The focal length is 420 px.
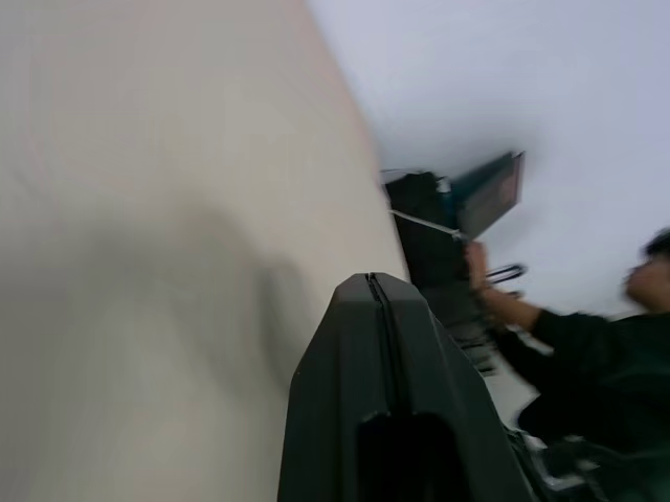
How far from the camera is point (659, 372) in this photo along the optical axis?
88.8 cm

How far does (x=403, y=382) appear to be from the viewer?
61 mm

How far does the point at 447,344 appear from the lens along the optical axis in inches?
2.63

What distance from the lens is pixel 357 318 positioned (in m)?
0.071

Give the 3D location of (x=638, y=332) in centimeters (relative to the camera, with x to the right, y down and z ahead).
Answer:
(69.0, 18.1, 92.7)

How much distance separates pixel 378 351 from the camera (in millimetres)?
66

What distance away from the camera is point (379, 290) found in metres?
0.082

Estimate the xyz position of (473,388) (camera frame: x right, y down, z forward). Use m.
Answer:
(0.021, 0.020, 0.061)

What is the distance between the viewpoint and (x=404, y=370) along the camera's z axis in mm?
62

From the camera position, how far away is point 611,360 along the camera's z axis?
3.027ft

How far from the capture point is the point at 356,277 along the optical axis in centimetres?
9.5
